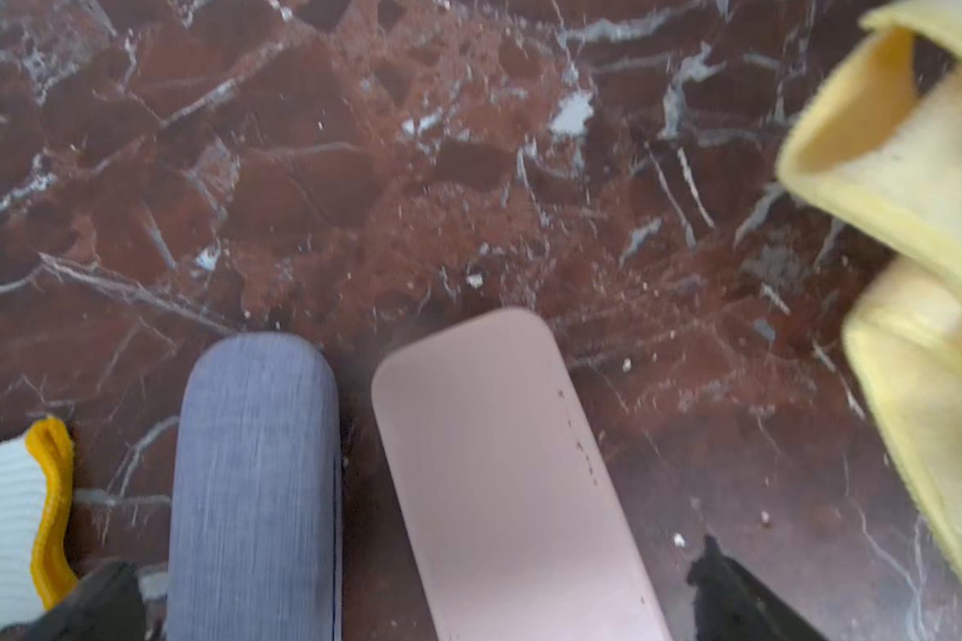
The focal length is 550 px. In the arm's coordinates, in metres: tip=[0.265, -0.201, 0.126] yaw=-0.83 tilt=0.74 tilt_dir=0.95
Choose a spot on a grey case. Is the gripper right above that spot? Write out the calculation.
Grey case: pixel (253, 552)
Where the gripper would land: (469, 512)
Error right in the picture ~ -0.072 m
Error up in the picture ~ -0.012 m
Picture right, in the arm's axes = (cos(yaw), sin(yaw)) = (cos(-0.83), sin(-0.83)) = (0.675, -0.738)
Picture up, in the arm's axes = (-sin(yaw), cos(yaw)) = (0.738, 0.675)
Move = error right * picture right + error up * picture up = -0.072 * (0.675, -0.738) + (-0.012) * (0.738, 0.675) = (-0.057, 0.045) m
Goal = tip + move = (0.265, -0.201) + (-0.057, 0.045) = (0.208, -0.156) m
Length of the move = sqrt((-0.057)**2 + 0.045**2) = 0.073 m
Lined up (within 0.02 m)? 0.073 >= 0.02, so no
